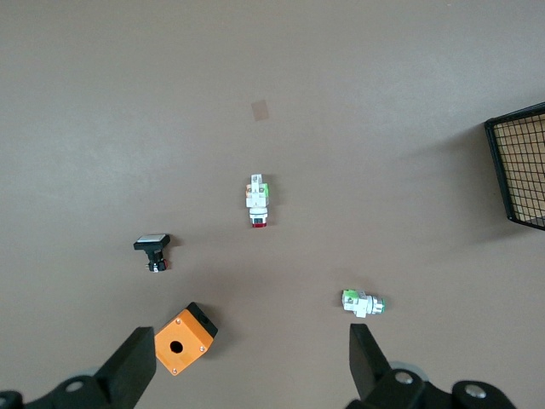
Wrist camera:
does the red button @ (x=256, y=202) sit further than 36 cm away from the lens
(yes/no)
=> Yes.
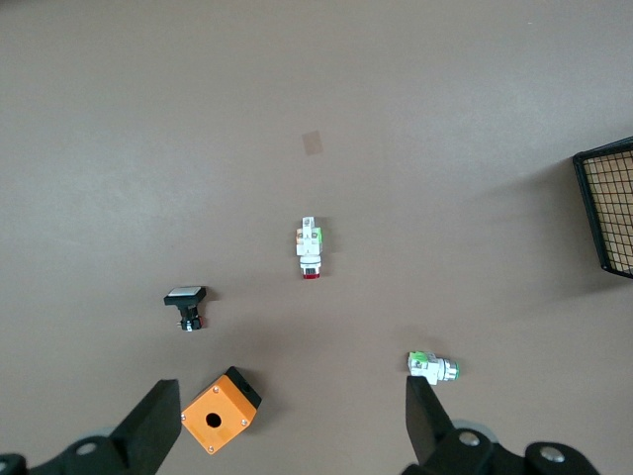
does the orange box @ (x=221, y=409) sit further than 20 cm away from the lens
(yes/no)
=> Yes.
